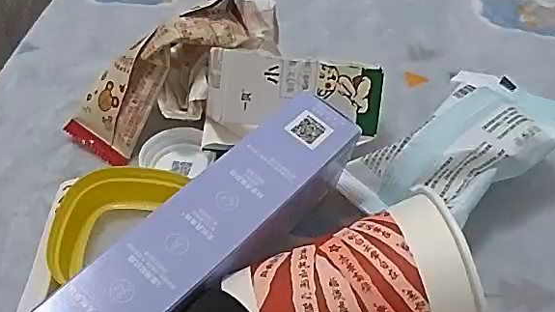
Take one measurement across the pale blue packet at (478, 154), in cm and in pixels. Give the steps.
Real size ≈ 4.4 cm
Edges: (438, 108), (502, 181)
Apparent size = sqrt((502 - 438)^2 + (181 - 108)^2) = 97 px
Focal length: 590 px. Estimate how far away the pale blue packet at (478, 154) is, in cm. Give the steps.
Depth = focal length * real size / apparent size = 590 * 4.4 / 97 = 26.8 cm
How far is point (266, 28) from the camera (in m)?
0.334
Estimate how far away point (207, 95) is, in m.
0.307
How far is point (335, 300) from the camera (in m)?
0.182
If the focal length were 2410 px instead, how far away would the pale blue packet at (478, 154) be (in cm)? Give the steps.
Depth = focal length * real size / apparent size = 2410 * 4.4 / 97 = 109.3 cm
